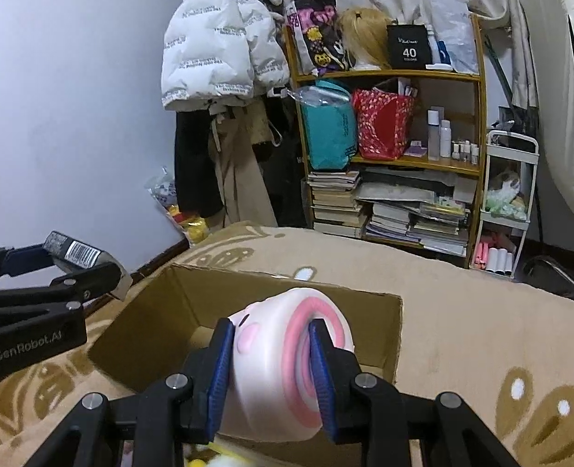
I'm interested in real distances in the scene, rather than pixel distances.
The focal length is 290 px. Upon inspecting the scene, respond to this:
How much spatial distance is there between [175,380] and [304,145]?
1.078 m

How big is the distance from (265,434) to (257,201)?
44.37 inches

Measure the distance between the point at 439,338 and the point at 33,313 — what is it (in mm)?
378

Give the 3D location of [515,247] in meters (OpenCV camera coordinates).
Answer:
(0.938, 0.035, 0.892)

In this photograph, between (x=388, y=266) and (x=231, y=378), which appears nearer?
(x=231, y=378)

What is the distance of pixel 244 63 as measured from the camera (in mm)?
777

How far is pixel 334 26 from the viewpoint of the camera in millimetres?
852

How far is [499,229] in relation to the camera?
2.939 feet

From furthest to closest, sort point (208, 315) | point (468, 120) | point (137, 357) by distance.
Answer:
point (468, 120) → point (208, 315) → point (137, 357)

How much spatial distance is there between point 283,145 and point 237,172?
23.5 centimetres

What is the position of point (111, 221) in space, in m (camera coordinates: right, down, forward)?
(-0.750, -0.064, 1.064)

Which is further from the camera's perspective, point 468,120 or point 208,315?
point 468,120

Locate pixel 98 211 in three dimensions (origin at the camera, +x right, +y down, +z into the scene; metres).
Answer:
(-0.783, -0.103, 1.005)

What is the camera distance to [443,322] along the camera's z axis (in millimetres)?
317

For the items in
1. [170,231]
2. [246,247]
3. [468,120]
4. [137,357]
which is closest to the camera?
[137,357]

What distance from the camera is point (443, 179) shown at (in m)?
0.947

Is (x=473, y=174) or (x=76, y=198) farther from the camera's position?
(x=76, y=198)

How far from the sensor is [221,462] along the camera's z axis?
17.0 centimetres

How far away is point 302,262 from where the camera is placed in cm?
48.3

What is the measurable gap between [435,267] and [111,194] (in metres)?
1.182

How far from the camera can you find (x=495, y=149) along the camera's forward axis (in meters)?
0.713

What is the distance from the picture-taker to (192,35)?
714mm

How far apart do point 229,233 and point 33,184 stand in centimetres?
85.1
